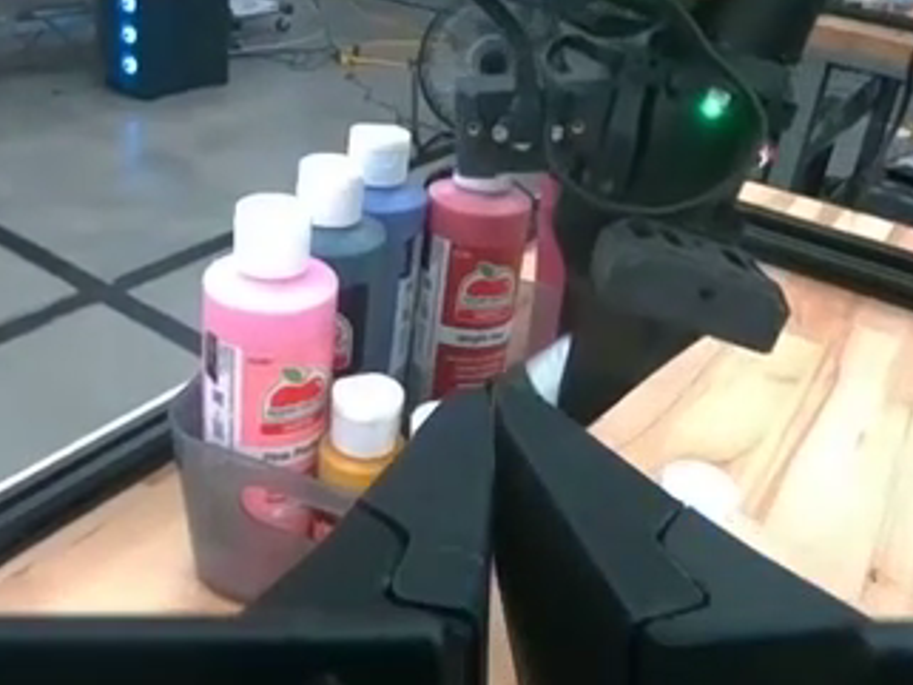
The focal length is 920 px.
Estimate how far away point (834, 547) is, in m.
0.443
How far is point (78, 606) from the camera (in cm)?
36.5
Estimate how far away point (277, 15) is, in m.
4.526
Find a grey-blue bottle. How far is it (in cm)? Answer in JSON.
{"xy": [354, 251], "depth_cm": 37.0}
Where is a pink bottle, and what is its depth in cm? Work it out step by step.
Position in the image: (265, 285)
Edge pixels: (270, 194), (270, 461)
Size in pixels = 461 - 194 = 267 px
True size ≈ 9.9 cm
Distance = focal length · true size / size in pixels = 920 · 9.9 / 267 = 34.1 cm
